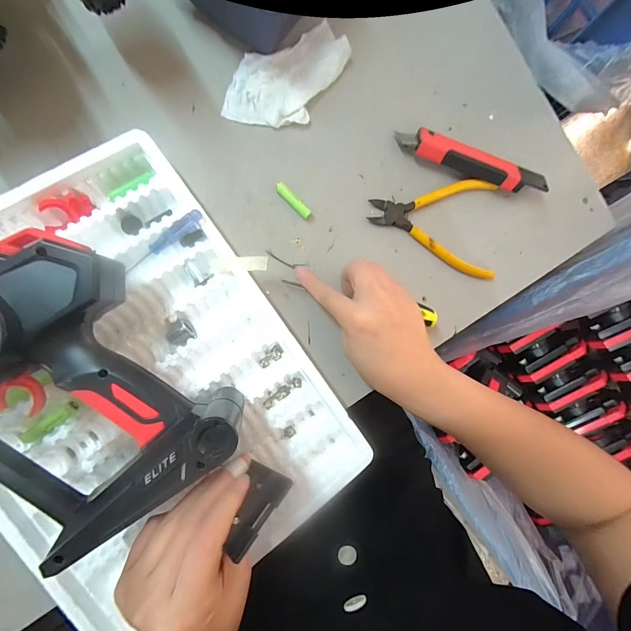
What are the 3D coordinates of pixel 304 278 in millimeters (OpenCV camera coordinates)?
(-10, -34, 301)

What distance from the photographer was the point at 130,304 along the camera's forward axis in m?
0.277

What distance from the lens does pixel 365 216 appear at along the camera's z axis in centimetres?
33.3

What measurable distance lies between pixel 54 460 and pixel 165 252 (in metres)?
0.197

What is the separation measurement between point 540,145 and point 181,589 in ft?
1.696

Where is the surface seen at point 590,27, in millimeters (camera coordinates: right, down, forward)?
(294, -308, 342)

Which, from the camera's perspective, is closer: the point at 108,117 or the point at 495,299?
the point at 108,117

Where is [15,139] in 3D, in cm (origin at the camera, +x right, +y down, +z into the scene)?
(-26.9, -15.8, 28.7)

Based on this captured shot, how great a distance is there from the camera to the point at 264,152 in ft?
1.061

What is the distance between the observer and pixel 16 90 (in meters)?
0.288

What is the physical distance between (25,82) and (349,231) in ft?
1.067

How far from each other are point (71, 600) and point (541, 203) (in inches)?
22.64

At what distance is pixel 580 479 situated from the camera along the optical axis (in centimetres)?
25.3

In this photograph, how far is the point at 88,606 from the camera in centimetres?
24.2

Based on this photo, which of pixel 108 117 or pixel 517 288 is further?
pixel 517 288

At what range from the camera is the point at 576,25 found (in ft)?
1.176

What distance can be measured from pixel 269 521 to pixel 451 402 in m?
0.185

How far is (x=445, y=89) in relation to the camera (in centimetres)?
35.8

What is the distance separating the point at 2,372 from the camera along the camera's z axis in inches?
7.69

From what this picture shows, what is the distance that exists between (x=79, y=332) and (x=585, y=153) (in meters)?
1.766

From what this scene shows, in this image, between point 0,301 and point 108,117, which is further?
point 108,117

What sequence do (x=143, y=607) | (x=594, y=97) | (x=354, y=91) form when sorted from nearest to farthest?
(x=143, y=607), (x=354, y=91), (x=594, y=97)

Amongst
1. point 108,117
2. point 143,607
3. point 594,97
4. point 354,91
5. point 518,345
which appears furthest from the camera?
point 518,345
